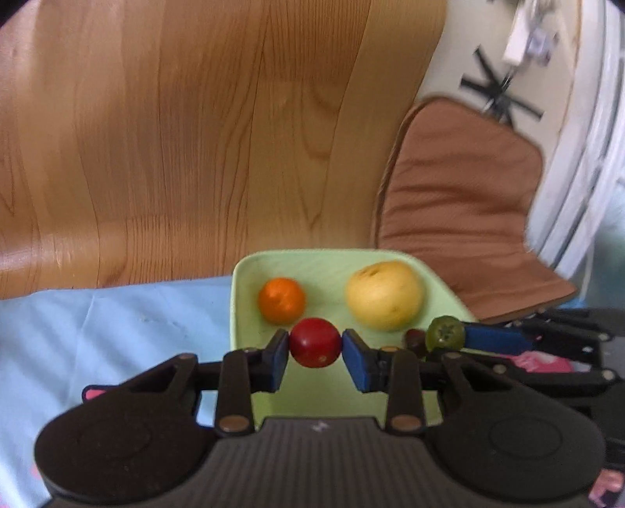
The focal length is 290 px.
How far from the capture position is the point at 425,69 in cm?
24.9

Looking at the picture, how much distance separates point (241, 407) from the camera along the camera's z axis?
0.215 ft

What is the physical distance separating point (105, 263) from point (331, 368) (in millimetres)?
261

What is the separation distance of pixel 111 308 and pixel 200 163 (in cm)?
16.4

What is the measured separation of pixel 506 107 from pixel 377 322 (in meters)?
0.38

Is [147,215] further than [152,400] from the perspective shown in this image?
Yes

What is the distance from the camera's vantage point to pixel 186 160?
24.9 cm

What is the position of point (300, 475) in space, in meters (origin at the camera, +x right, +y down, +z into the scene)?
(-0.003, 0.036, 0.041)

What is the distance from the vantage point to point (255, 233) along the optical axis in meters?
0.33

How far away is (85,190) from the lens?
0.726ft

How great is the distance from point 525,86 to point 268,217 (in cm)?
45.1

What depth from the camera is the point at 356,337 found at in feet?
0.46

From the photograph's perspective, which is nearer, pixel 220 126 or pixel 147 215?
pixel 220 126

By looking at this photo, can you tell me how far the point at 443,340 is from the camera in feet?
0.55

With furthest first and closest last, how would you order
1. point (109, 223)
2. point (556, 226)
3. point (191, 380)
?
point (556, 226) > point (109, 223) > point (191, 380)

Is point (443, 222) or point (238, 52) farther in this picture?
point (443, 222)

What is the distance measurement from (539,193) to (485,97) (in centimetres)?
30.8

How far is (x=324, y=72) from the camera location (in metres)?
0.23

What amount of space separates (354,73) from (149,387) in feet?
0.96

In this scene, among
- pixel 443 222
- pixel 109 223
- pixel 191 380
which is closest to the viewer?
pixel 191 380

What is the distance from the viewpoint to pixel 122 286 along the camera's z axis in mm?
248

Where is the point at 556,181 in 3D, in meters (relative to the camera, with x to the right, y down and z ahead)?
(0.492, -0.181, 0.437)

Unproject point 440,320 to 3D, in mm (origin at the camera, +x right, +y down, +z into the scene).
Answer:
(78, 33, 176)
